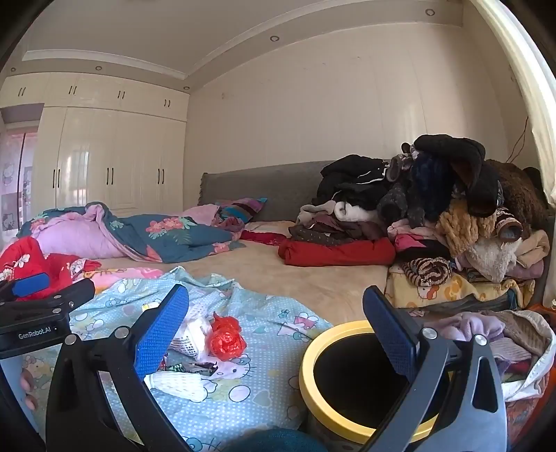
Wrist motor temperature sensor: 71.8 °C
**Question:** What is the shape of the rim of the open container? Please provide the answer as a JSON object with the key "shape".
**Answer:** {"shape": "round"}

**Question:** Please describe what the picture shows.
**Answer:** The picture shows a bedroom with a bed covered in bedding and piles of clothes, white wardrobes along the wall, and a robotic gripper in the foreground.

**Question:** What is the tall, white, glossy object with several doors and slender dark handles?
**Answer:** A built-in wardrobe

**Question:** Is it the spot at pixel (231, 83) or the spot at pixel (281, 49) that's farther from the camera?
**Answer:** The spot at pixel (231, 83)

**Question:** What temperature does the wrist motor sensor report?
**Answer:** 71.8 °C

